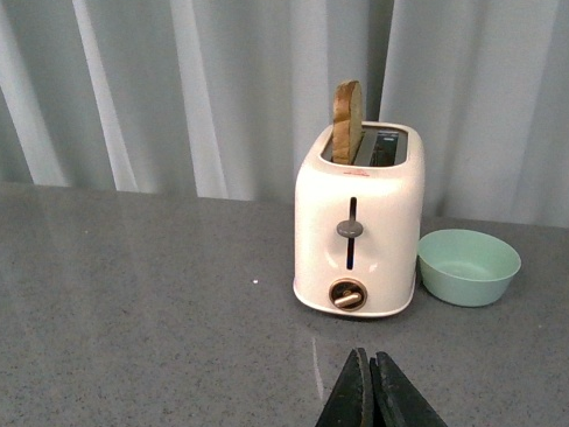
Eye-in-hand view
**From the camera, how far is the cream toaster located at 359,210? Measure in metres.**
About 0.429 m.

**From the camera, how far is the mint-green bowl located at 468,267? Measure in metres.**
About 0.598 m.

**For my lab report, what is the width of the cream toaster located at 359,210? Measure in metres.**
0.121 m wide.

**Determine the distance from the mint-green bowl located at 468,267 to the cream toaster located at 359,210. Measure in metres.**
It comes to 0.233 m.

